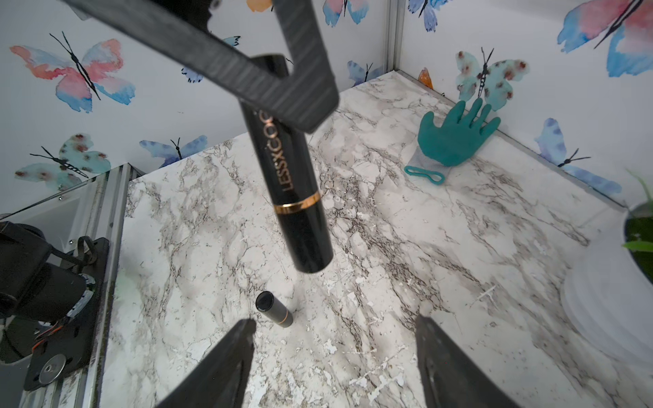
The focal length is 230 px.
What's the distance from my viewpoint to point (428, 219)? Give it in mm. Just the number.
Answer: 351
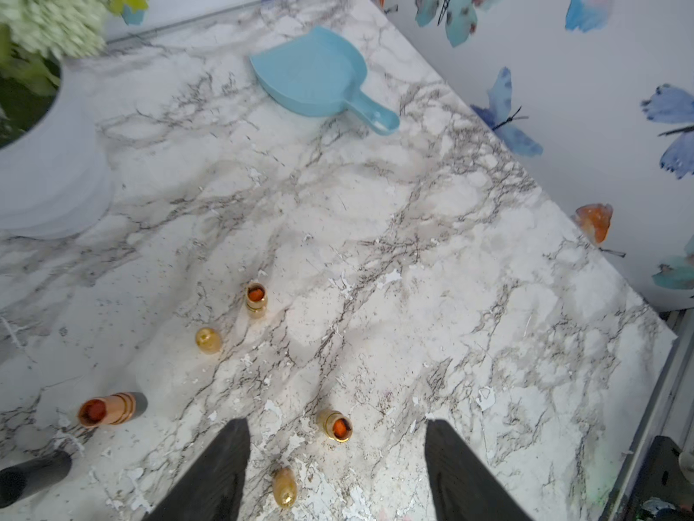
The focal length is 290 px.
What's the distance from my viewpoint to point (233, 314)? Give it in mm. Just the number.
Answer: 268
